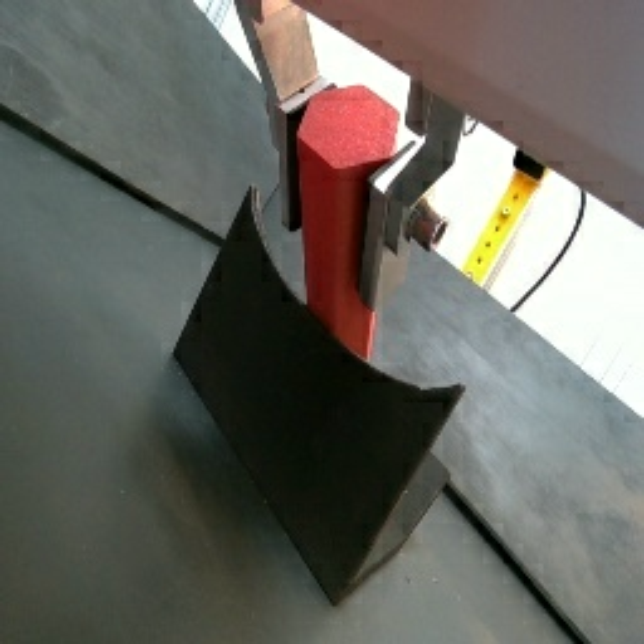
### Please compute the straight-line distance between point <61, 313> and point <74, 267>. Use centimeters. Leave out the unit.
4

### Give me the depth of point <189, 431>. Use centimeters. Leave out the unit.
16

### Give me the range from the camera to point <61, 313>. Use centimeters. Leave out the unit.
16

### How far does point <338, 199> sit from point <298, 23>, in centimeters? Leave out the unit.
4

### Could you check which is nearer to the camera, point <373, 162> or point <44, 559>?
point <44, 559>

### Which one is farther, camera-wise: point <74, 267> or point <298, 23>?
point <74, 267>

